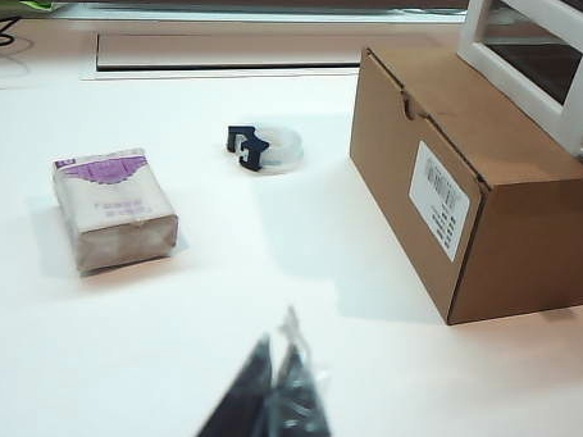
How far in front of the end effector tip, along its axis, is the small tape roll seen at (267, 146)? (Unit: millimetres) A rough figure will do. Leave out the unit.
303
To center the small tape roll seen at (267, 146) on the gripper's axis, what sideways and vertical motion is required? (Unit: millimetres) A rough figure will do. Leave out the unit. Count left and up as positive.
+44, -136
